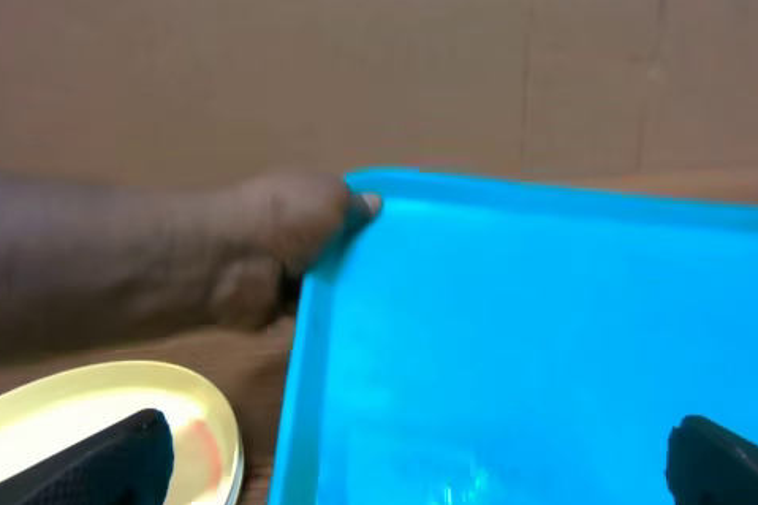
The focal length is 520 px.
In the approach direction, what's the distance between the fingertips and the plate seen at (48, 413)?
~158mm.
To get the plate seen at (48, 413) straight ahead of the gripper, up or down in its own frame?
Down.
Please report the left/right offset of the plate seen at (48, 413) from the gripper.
Left: 221mm.
